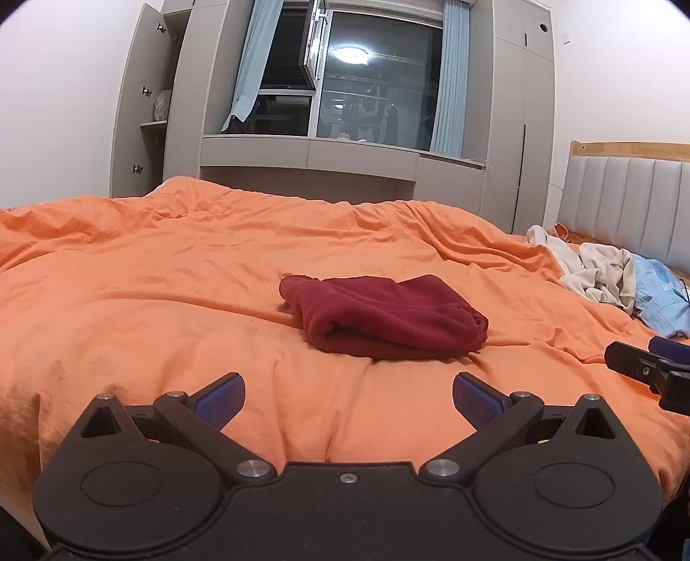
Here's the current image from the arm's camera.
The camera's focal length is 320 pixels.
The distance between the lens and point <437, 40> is 217.0 cm.
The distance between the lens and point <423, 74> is 235.1 cm.
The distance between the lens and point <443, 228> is 101.4 cm.
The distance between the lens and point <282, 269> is 61.2 cm.
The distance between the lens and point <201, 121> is 163.3 cm.
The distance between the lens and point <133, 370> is 16.4 cm.
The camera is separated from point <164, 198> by 103.2 cm.
